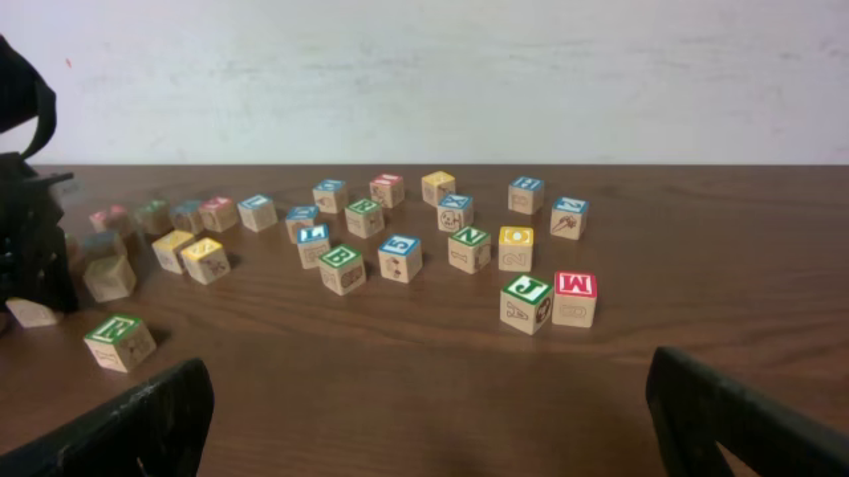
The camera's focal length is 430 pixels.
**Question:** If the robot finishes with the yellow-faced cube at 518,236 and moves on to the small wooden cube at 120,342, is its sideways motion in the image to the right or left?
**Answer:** left

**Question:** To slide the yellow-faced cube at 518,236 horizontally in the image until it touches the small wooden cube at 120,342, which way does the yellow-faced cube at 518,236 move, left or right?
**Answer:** left

